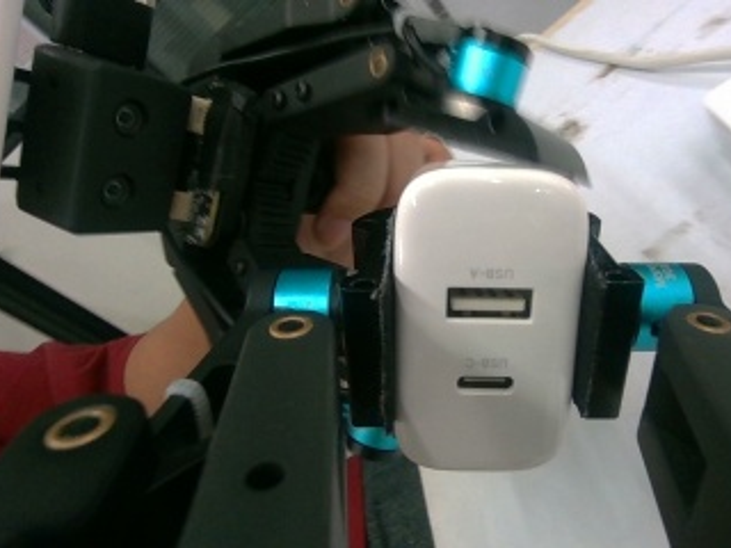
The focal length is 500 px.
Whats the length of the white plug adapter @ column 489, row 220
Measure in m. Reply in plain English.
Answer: Estimated 0.056 metres.
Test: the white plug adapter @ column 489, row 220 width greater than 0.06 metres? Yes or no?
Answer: no
